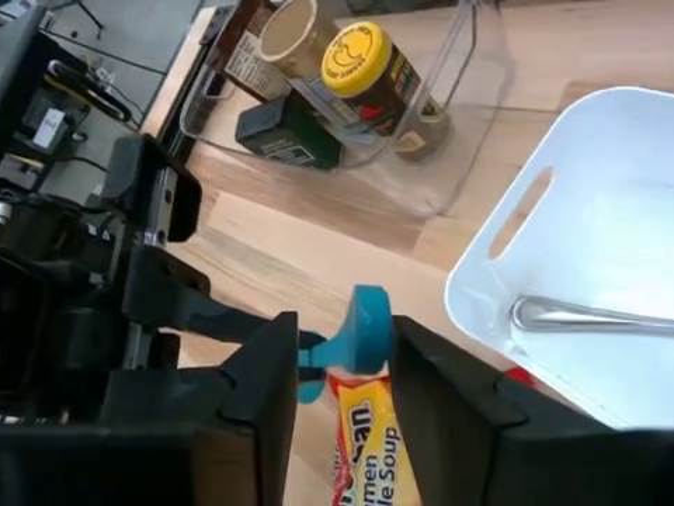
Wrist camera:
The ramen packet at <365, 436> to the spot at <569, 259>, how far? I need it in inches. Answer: 6.3
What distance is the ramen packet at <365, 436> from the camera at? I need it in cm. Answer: 25.8
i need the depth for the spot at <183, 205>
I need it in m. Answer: 0.227
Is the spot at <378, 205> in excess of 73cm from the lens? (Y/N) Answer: N
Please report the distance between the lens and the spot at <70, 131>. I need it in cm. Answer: 335.6
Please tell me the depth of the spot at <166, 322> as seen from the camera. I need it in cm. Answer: 17.1
